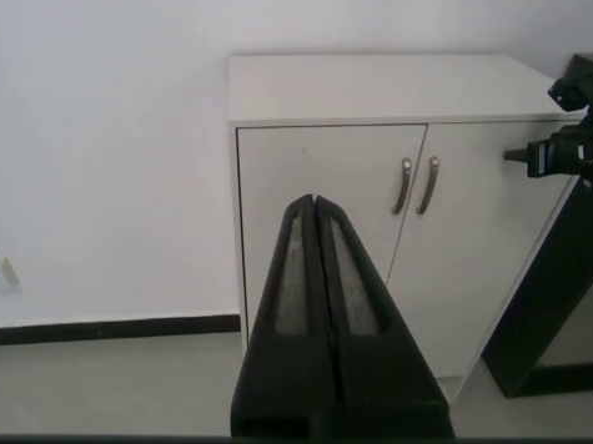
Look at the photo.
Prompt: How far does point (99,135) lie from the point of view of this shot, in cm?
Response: Approximately 83 cm.

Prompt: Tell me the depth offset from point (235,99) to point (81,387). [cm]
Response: Approximately 52 cm.

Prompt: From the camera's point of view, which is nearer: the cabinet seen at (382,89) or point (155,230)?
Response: The cabinet seen at (382,89).

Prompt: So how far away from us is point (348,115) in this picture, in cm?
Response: Approximately 56 cm.

